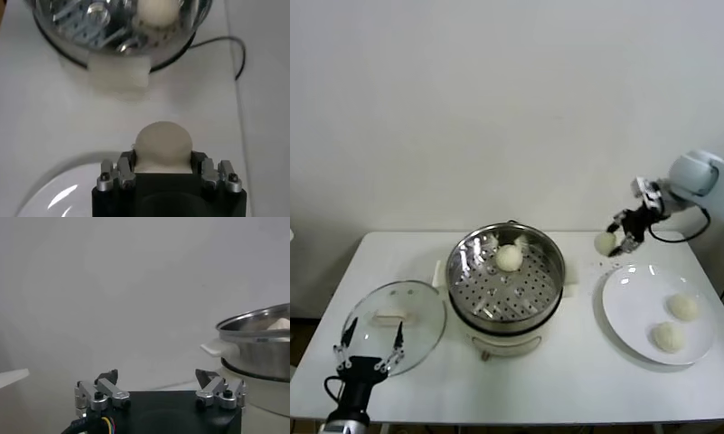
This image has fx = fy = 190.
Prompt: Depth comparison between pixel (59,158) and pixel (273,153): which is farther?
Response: Pixel (59,158) lies farther out.

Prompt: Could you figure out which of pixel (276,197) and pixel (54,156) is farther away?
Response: Pixel (54,156) is deeper.

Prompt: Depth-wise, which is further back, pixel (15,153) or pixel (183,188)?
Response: The farther one is pixel (15,153).

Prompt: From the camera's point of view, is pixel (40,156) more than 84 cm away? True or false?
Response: False

